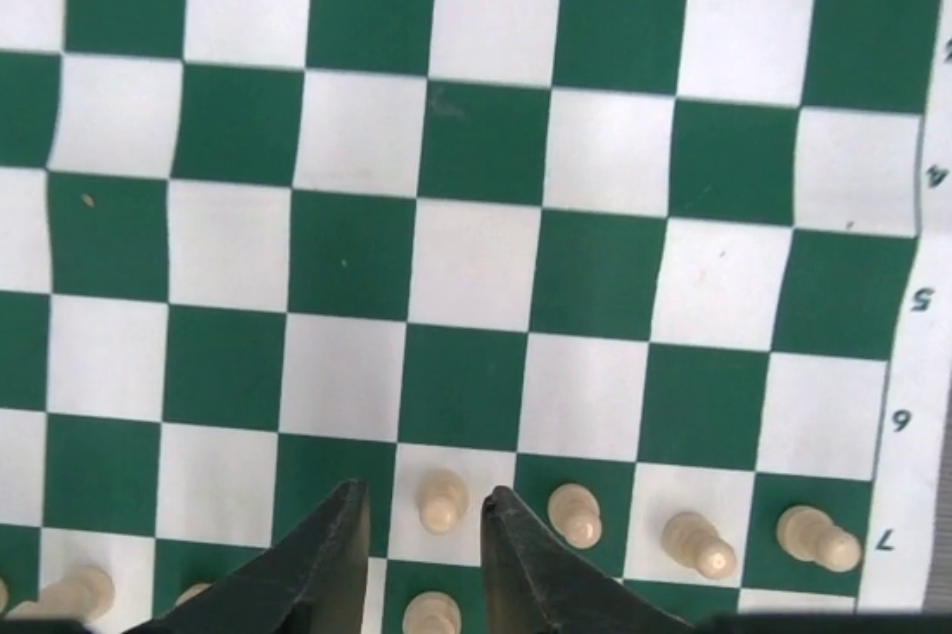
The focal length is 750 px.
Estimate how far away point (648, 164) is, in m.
0.221
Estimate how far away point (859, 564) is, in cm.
23.1
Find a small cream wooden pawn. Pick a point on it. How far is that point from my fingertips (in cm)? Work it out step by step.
Where the fingertips would meet: pixel (419, 502), depth ≈ 14.9 cm
Small cream wooden pawn: pixel (818, 541), depth ≈ 21.1 cm
Ahead = object depth - fingertip depth = 21.1 - 14.9 = 6.2 cm
Right of the fingertips ≈ 11.2 cm
Down from the fingertips ≈ 1.9 cm
Total distance = √(ahead² + right² + down²) = √(6.2² + 11.2² + 1.9²) = 12.9 cm
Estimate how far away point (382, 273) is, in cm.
22.7
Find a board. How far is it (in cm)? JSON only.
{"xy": [538, 239], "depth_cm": 22.4}
